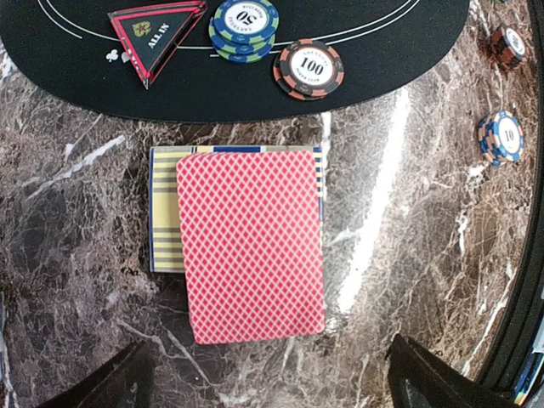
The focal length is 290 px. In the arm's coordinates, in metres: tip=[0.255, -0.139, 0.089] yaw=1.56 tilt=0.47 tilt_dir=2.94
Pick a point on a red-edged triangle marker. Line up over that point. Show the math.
Red-edged triangle marker: pixel (150, 31)
Where the gripper would land: (263, 323)
Error right in the image ≈ -0.068 m
Error up in the image ≈ 0.168 m
Image right, in the arm's axes = (cos(yaw), sin(yaw)) = (cos(1.56), sin(1.56)) = (0.011, 1.000)
Image up, in the arm's axes = (-sin(yaw), cos(yaw)) = (-1.000, 0.011)
Move = error right × image right + error up × image up = -0.068 × (0.011, 1.000) + 0.168 × (-1.000, 0.011) = (-0.169, -0.066) m
Goal = tip + move = (0.255, -0.139) + (-0.169, -0.066) = (0.086, -0.205) m
Length of the move = √((-0.169)² + (-0.066)²) = 0.181 m
Lined up before the move (within 0.02 m)? 0.181 ≥ 0.02, so no
